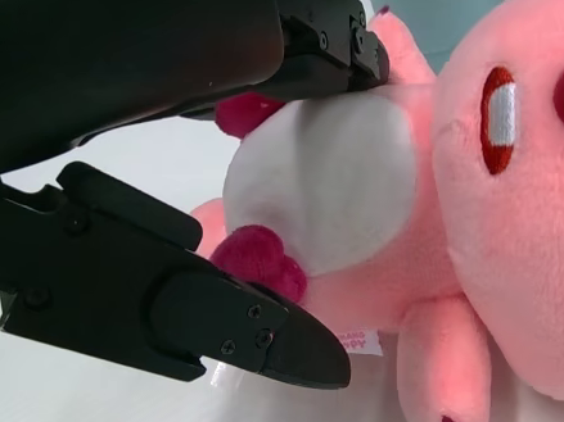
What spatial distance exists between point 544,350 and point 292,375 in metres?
0.06

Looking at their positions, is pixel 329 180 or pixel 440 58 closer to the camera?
pixel 329 180

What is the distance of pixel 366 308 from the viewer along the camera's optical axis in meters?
0.15

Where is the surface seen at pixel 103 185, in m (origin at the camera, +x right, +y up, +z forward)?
(-0.035, 0.005, 0.099)

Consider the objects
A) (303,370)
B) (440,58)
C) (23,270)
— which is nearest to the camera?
(23,270)

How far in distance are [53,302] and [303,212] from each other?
0.07 metres

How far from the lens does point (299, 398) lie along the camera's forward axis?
0.632 feet

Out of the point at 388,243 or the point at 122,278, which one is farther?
the point at 388,243

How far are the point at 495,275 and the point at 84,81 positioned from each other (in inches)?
3.62

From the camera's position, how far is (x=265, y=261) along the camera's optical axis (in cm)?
13.0

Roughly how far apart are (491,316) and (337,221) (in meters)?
0.04

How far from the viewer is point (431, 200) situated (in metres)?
0.13

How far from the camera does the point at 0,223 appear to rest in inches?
3.08

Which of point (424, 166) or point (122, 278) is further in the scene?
point (424, 166)

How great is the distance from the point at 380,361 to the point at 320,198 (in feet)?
0.28

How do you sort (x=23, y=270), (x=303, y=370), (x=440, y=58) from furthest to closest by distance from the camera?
(x=440, y=58) > (x=303, y=370) > (x=23, y=270)

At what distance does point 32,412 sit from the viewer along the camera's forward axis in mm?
237

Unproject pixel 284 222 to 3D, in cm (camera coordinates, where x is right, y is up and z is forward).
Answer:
(0.1, -0.3, 13.9)

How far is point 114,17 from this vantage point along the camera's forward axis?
64mm

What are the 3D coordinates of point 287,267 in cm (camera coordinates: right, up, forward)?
(0.1, -1.5, 13.4)

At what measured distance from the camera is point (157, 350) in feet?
0.32

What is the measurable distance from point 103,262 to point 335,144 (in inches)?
2.69

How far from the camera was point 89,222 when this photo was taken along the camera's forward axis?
0.09 metres
